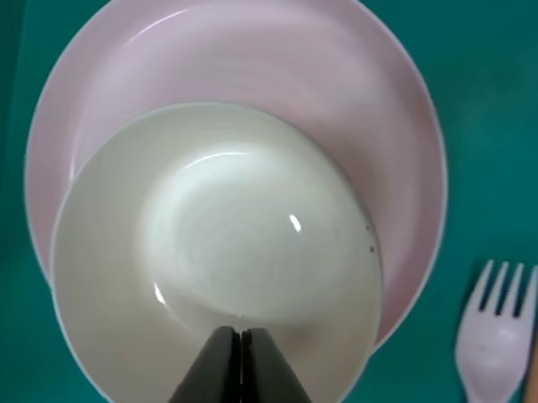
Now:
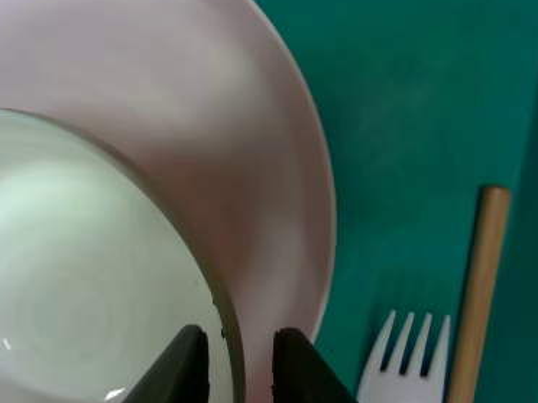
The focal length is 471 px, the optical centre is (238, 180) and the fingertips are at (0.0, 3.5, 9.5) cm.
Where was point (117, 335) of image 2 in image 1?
[276, 268]
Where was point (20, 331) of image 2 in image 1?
[205, 262]
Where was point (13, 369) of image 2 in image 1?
[197, 288]
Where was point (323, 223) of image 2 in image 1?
[435, 187]
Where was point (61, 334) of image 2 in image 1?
[234, 265]
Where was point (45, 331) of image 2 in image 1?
[223, 262]
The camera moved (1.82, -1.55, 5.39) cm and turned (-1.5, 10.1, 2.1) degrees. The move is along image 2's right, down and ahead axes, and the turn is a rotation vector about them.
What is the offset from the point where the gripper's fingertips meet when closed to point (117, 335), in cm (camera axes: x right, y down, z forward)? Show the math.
Same point in image 1: (276, 268)
Lens distortion: small
Corrected for the turn = (276, 268) rotated by (1.5, -10.1, -2.1) degrees = (196, 255)
Parallax in y = 255 - 335 = -80 px
Pixels from centre = 255 - 180 = 75 px
Depth = (focal length * move down - pixels from centre * move ahead) / parallax = (471 * (-1.55) - 75 * 5.39) / (-80) = (-730.05 - 404.25) / (-80) = -1134.3 / (-80) = 14.2 cm
Right of the camera = (x - centre x) * depth / focal length = (117 - 238) * 14.2 / 471 = -3.6 cm
Down from the camera = (y - centre y) * depth / focal length = (335 - 180) * 14.2 / 471 = 4.7 cm
Offset = (right, down, depth) - fingertips = (-3.6, 4.7, 14.2) - (0.0, 3.5, 9.5) = (-3.6, 1.2, 4.7) cm
If I closed now, would that point be between the fingertips? no
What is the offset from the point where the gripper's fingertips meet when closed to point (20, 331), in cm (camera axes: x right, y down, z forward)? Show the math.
Same point in image 1: (205, 262)
Lens distortion: small
Corrected for the turn = (205, 262) rotated by (1.5, -10.1, -2.1) degrees = (123, 254)
Parallax in x = 123 - 20 = 103 px
Pixels from centre = 123 - 238 = -115 px
Depth = (focal length * move right - pixels from centre * move ahead) / parallax = (471 * 1.82 - (-115) * 5.39) / 103 = (857.22 - (-619.85)) / 103 = 1477.07 / 103 = 14.3 cm
Right of the camera = (x - centre x) * depth / focal length = (20 - 238) * 14.3 / 471 = -6.6 cm
Down from the camera = (y - centre y) * depth / focal length = (331 - 180) * 14.3 / 471 = 4.6 cm
Offset = (right, down, depth) - fingertips = (-6.6, 4.6, 14.3) - (0.0, 3.5, 9.5) = (-6.6, 1.1, 4.8) cm
If I closed now, would that point be between the fingertips? no
